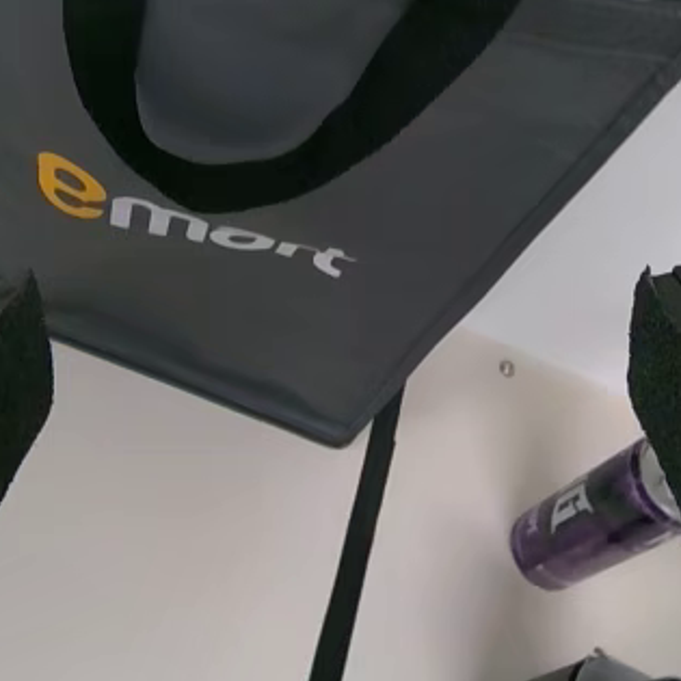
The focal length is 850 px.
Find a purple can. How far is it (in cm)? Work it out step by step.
Pixel: (619, 511)
Edges: (573, 483), (613, 564)
Size in pixels = √((613 − 573)² + (564 − 483)²) = 90 px
Real size ≈ 5.4 cm
Distance = focal length × real size / size in pixels = 850 × 5.4 / 90 = 51.0 cm
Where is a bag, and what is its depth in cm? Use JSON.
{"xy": [262, 119], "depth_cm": 31.3}
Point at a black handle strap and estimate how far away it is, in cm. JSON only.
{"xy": [465, 3], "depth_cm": 24.7}
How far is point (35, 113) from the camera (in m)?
0.356
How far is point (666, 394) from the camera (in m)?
0.102
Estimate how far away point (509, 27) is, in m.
0.271
